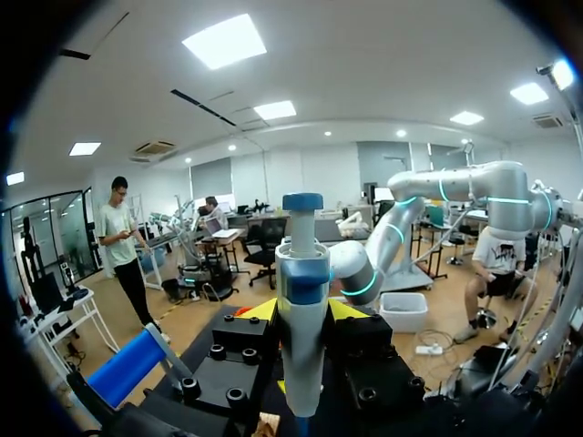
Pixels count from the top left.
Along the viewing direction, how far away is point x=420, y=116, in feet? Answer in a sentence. In camera coordinates, point x=420, y=116 has a depth of 9.3 ft.
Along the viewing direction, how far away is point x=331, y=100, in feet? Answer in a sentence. In camera coordinates, point x=331, y=100 has a depth of 8.3 ft.
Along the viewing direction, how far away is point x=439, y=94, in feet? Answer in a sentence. In camera coordinates, point x=439, y=94 has a depth of 5.9 ft.
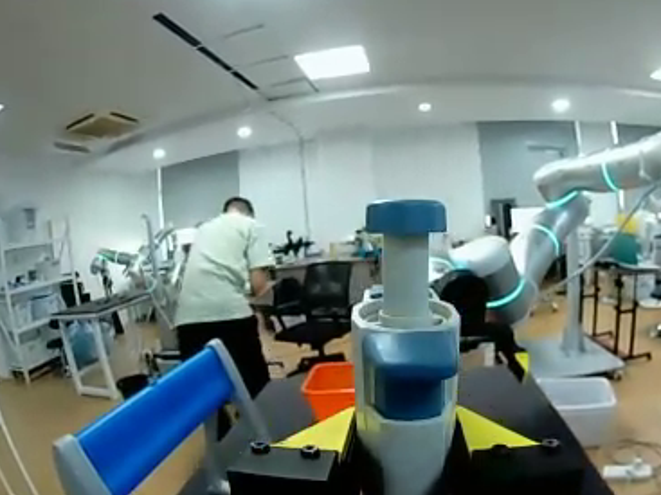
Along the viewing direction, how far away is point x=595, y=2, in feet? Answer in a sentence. In camera coordinates, point x=595, y=2 has a depth of 6.0 ft.
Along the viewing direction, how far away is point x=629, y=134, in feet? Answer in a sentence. In camera coordinates, point x=629, y=134 has a depth of 15.5 ft.
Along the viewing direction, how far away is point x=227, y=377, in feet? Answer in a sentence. In camera coordinates, point x=227, y=377 has a depth of 1.6 ft.
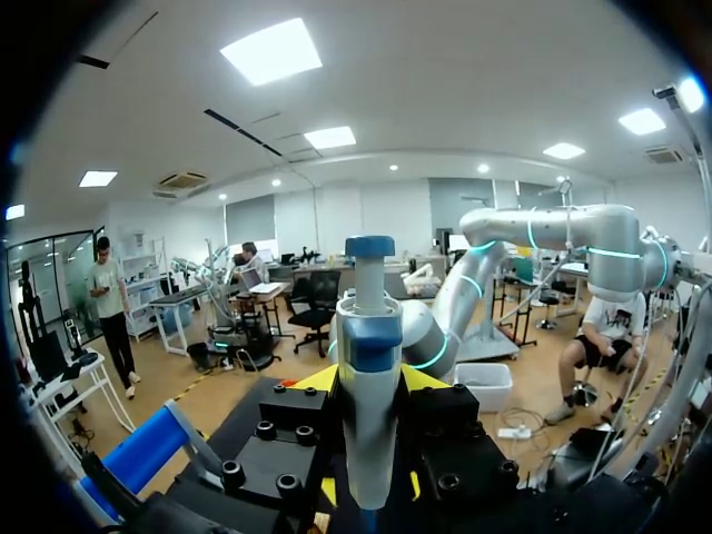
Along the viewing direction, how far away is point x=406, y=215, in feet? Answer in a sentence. In camera coordinates, point x=406, y=215 has a depth of 16.9 ft.
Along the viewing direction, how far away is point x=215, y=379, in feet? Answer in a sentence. In camera coordinates, point x=215, y=379 has a depth of 6.3 ft.
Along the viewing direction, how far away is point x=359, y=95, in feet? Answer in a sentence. In camera coordinates, point x=359, y=95 has a depth of 5.8 ft.
